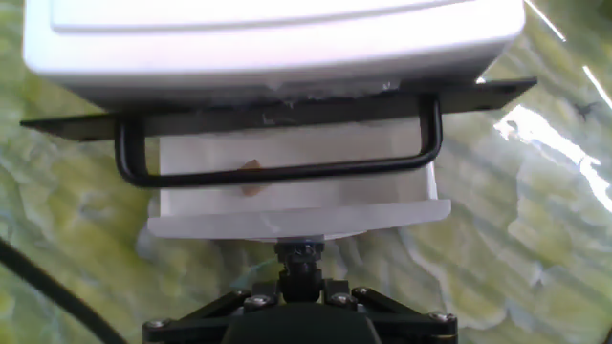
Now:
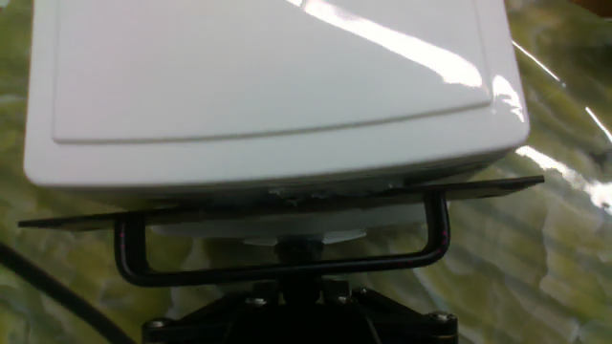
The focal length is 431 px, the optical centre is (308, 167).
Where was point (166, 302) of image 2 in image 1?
[144, 218]
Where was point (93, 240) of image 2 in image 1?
[77, 152]
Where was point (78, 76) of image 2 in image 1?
out of view
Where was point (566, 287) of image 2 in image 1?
[533, 232]
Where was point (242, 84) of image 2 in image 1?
out of view
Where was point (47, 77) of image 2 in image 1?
out of view
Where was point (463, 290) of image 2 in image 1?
[431, 228]
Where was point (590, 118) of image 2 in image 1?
[579, 70]
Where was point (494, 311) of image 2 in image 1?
[460, 250]
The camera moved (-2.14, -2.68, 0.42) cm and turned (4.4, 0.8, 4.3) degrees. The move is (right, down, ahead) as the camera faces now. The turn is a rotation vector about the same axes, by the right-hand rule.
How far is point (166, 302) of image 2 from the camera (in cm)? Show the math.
In image 1: (144, 218)
Lens distortion: small
Without the rotation = (144, 218) rotated by (-4.4, -0.8, -4.3) degrees = (140, 265)
Shift in y = 265 − 302 = -37 px
Pixels from centre = 265 − 167 = 98 px
Depth = (focal length × move down − pixels from centre × move ahead) ÷ shift = (431 × (-2.68) − 98 × 0.42) ÷ (-37) = (-1155.08 − 41.16) ÷ (-37) = -1196.24 ÷ (-37) = 32.3 cm
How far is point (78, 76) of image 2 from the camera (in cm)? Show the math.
In image 1: out of view, so can't triangulate
Depth ≈ 15.3 cm
